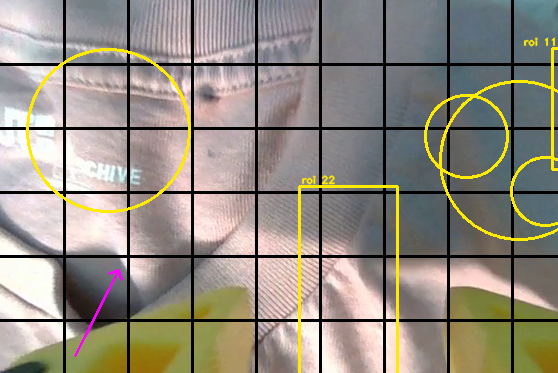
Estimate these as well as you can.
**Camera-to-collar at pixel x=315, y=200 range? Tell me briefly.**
Its depth is about 0.109 m.

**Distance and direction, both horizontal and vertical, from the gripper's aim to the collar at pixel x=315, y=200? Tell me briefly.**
That's 0.007 m to the left and 0.010 m up.

